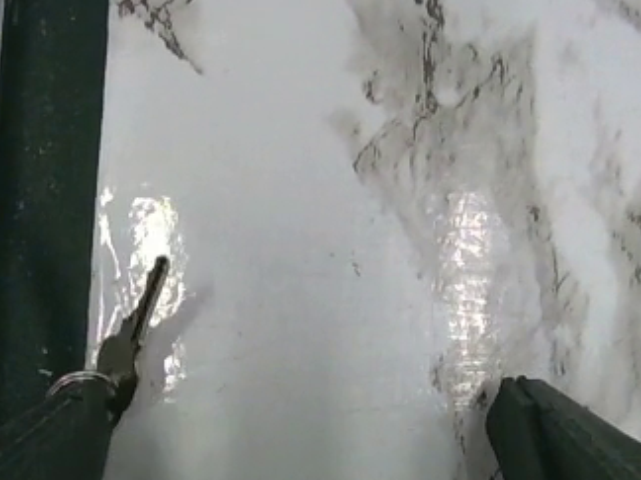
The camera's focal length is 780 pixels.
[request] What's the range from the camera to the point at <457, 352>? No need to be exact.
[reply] 6 inches.
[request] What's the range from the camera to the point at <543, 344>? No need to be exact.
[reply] 6 inches.
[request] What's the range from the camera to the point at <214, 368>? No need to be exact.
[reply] 6 inches.
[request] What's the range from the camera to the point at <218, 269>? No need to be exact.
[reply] 6 inches.
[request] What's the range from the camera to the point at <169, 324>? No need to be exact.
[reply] 6 inches.
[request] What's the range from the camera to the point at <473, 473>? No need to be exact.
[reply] 6 inches.
